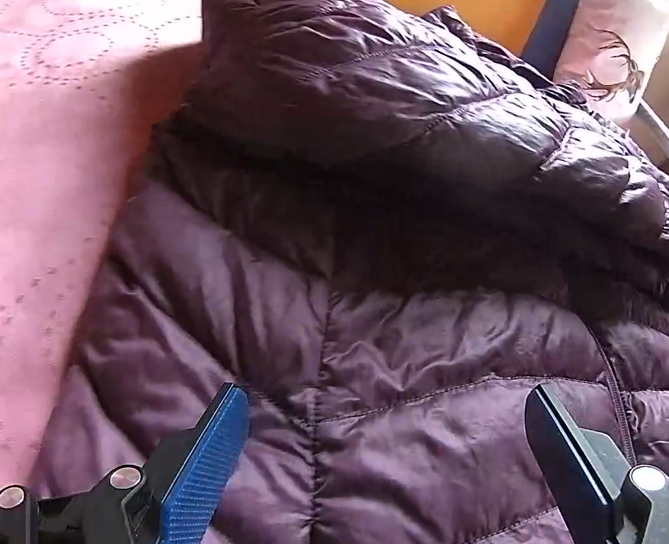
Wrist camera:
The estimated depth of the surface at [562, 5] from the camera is 81 centimeters.
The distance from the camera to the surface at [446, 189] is 18 centimeters.
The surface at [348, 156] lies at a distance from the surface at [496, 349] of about 10 centimeters.
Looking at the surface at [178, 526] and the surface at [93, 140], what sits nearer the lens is the surface at [178, 526].
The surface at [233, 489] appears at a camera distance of 11 centimeters.
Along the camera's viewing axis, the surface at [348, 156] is 17 centimeters out.
